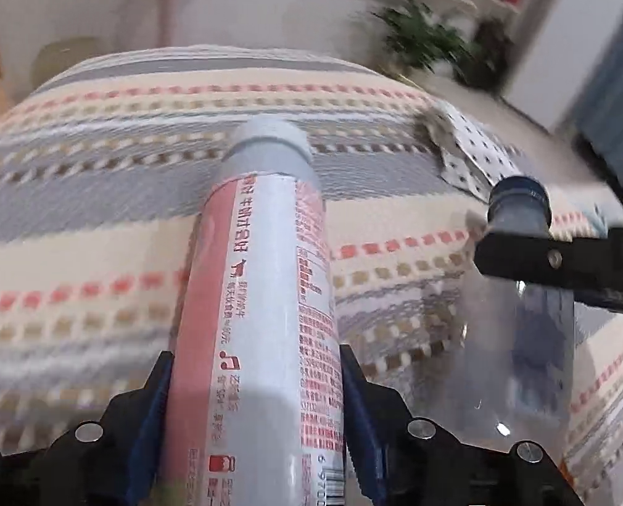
Q1. Give the depth of pixel (109, 87) relative to the camera.
A1. Roughly 194 millimetres.

Q2. Find the distance between pixel (354, 17) and the camera.
A2. Roughly 1634 millimetres.

Q3. Given pixel (233, 255) and pixel (152, 254), return the one closer to the camera.
A3. Pixel (233, 255).

Q4. If you measured from the camera, would pixel (466, 415) or pixel (234, 81) be closer?
A4. Pixel (466, 415).

